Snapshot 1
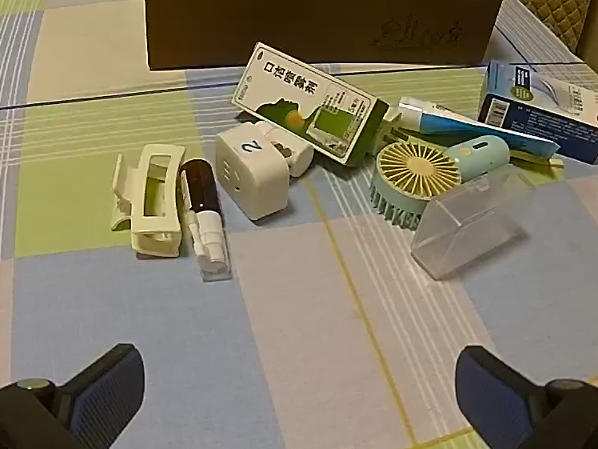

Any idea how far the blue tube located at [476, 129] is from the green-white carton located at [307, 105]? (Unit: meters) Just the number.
0.141
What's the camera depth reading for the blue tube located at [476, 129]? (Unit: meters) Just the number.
0.474
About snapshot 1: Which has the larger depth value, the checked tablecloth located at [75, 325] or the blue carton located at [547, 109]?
blue carton
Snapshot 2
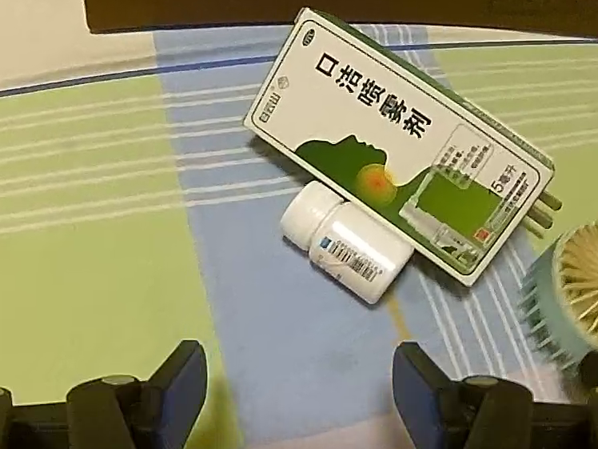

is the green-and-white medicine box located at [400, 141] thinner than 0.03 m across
no
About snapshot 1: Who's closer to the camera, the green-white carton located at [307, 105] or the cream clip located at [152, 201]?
cream clip
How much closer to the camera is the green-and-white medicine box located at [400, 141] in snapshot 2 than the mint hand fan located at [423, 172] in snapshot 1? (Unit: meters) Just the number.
0.198
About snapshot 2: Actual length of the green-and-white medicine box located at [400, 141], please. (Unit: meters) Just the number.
0.113
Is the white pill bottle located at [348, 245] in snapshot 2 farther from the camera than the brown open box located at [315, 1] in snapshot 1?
no
